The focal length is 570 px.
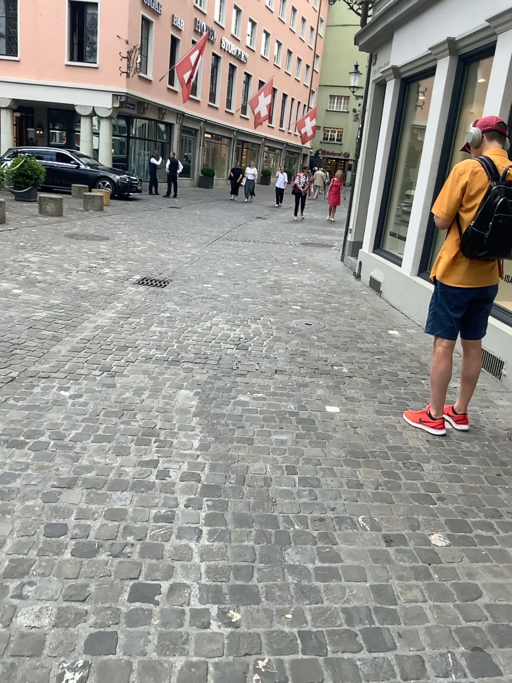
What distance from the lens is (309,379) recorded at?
12.8ft

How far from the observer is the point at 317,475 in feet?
8.75

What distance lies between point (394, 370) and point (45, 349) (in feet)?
8.36

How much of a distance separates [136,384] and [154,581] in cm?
182

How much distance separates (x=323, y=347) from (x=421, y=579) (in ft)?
8.94

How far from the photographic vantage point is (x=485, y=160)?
9.37 feet

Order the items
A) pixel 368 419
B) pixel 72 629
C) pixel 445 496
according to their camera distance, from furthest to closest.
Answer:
1. pixel 368 419
2. pixel 445 496
3. pixel 72 629

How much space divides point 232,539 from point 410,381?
2.26 meters

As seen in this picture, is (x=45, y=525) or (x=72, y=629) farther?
(x=45, y=525)

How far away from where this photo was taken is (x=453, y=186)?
2928 millimetres

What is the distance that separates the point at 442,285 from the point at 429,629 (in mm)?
1818

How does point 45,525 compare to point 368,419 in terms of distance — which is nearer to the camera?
point 45,525

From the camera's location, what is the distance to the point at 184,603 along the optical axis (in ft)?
5.99

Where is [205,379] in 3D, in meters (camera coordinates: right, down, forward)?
(-0.33, 0.30, 3.79)

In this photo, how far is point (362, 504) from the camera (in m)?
2.45

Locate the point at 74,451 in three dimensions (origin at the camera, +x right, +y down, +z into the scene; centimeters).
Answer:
(-86, 56, 270)

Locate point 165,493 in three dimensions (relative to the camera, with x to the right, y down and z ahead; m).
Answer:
(-0.38, 0.68, 2.42)

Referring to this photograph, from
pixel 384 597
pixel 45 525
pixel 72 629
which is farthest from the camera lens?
pixel 45 525

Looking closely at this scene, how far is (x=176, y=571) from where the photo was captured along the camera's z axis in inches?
77.5

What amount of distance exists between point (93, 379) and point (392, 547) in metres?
2.19

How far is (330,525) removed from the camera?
2.29 metres

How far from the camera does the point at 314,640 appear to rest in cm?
172
